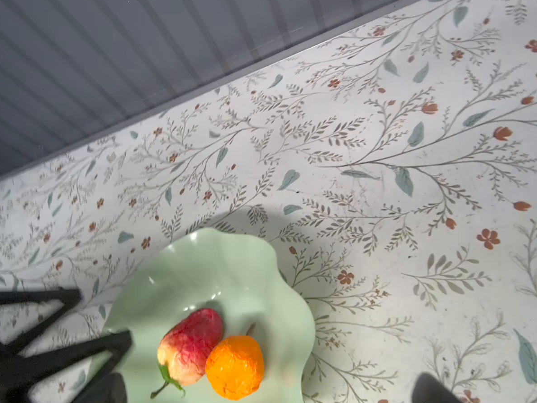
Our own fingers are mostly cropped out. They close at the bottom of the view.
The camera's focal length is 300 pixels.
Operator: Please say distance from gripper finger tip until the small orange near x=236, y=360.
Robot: 17.5 cm
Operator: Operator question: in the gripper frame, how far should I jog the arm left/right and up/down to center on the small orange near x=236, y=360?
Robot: left by 2.6 cm / down by 12.9 cm
